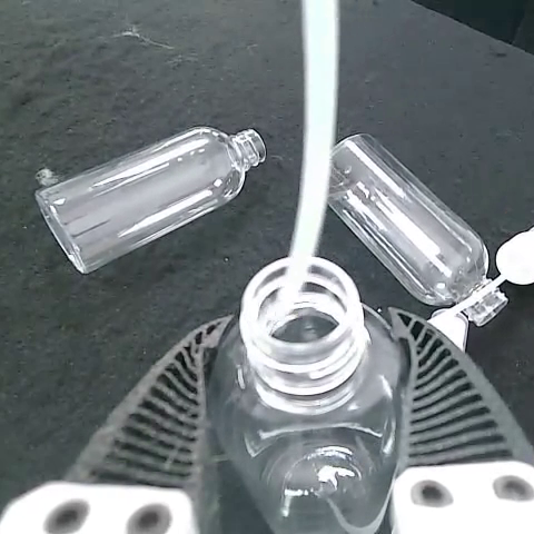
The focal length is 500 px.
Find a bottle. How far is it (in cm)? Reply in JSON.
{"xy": [110, 210], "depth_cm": 22.3}
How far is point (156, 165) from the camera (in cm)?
23.9
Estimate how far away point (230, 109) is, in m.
0.313
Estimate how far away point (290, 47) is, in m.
0.360
